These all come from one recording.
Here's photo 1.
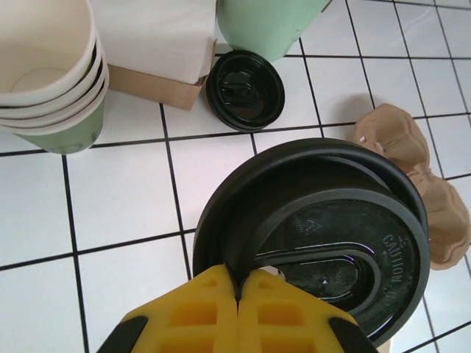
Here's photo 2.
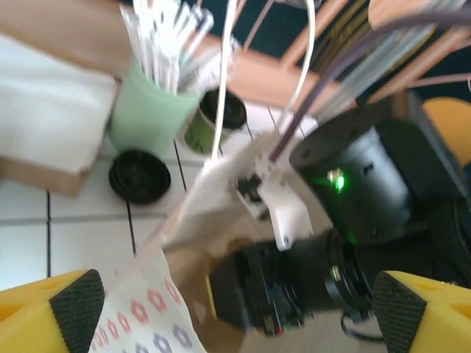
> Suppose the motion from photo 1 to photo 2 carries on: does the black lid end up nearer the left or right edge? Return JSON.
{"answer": "left"}
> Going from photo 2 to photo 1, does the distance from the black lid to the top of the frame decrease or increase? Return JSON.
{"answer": "decrease"}
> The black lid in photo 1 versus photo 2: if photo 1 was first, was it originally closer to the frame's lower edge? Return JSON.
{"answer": "no"}
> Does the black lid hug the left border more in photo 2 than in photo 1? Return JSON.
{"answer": "yes"}
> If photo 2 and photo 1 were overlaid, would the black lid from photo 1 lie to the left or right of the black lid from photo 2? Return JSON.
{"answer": "right"}
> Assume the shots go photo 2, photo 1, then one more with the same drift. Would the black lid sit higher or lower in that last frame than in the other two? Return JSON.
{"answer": "higher"}
